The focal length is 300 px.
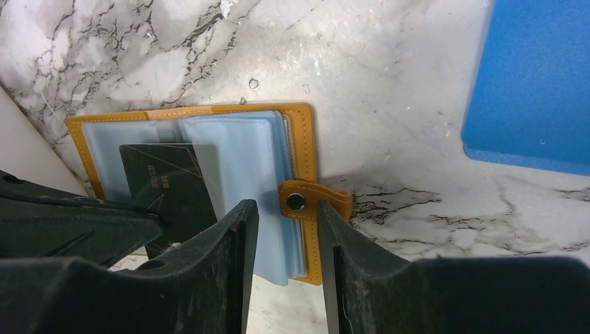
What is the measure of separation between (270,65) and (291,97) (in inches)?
0.70

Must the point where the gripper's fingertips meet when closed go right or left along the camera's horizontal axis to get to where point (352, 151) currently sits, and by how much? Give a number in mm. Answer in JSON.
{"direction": "right", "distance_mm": 31}

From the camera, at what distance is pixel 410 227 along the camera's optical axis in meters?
0.14

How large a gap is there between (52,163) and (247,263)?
0.759 ft

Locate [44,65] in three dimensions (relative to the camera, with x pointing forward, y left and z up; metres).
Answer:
(0.223, 0.189, 0.077)

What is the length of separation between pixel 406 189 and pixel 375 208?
0.059 feet

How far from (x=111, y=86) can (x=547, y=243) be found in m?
0.25

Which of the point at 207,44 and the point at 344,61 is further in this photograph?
the point at 207,44

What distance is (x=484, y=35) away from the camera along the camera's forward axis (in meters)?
0.10

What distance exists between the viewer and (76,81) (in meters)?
0.21

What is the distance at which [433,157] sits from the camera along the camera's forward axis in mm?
125

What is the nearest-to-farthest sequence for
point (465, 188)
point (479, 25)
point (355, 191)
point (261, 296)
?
1. point (479, 25)
2. point (465, 188)
3. point (355, 191)
4. point (261, 296)

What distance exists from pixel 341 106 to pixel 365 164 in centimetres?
2.9

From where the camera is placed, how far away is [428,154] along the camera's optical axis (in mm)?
125

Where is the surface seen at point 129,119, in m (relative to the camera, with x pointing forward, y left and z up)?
(0.185, 0.103, 0.031)

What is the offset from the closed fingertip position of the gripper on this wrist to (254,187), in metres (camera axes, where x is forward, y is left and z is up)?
(0.009, 0.017, 0.009)

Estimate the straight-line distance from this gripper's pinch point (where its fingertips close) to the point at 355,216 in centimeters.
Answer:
3.5

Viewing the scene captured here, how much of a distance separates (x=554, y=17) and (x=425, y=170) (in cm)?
6.4

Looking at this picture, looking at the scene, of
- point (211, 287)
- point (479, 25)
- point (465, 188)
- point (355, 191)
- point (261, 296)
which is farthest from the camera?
point (261, 296)

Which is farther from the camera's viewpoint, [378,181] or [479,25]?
[378,181]

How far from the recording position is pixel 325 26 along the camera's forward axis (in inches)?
4.92

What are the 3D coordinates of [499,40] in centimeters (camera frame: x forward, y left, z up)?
(9.9, -6.8, 4.3)

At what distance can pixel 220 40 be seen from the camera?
149mm

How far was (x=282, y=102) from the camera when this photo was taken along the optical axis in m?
0.15

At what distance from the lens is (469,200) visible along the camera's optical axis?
0.12 metres

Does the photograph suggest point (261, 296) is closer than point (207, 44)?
No

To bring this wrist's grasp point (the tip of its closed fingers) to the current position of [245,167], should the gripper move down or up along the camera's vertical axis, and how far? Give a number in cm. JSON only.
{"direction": "up", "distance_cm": 2.0}
